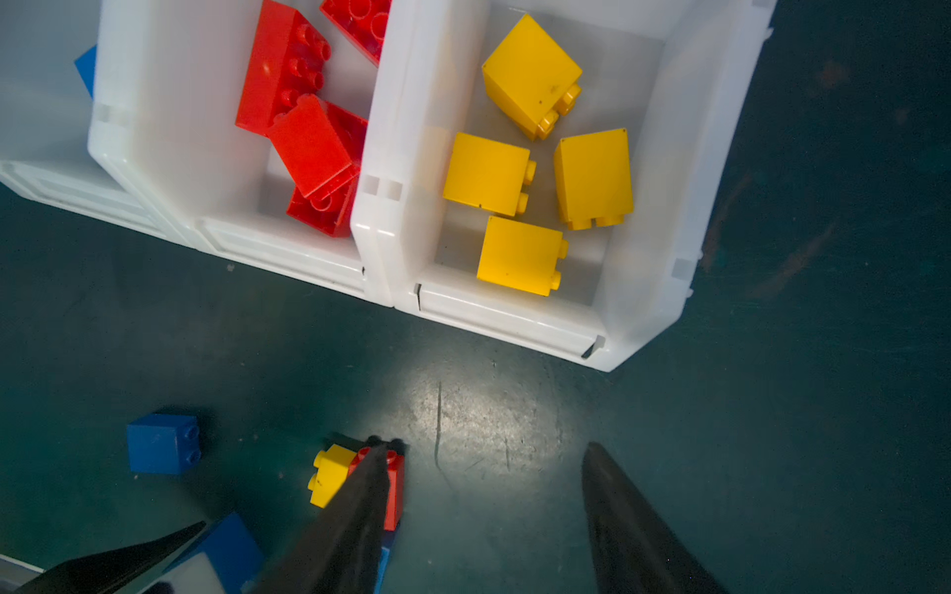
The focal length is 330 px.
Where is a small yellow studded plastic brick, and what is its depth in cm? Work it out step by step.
Pixel: (490, 168)
Endpoints: (449, 165), (527, 185)
Span in the image = sqrt((527 - 449)**2 + (185 - 165)**2) = 81 px
Actual span ~ 4.1 cm
Depth = focal length * actual span / span in the image = 330 * 4.1 / 81 = 16.7 cm
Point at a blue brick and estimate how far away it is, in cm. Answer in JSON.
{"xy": [163, 436], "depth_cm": 22.4}
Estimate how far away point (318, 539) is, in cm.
6.3
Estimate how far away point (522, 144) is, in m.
0.196
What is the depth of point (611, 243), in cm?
19.4
